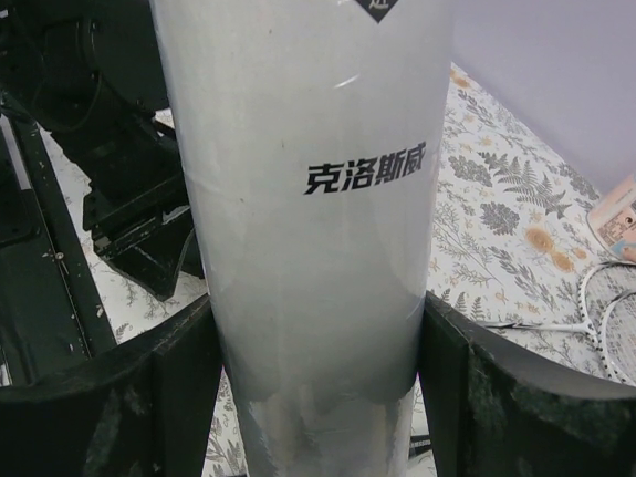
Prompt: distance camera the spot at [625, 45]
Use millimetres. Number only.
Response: 586

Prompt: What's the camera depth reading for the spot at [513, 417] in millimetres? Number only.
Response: 69

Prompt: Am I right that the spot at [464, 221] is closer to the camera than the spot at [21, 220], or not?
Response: Nope.

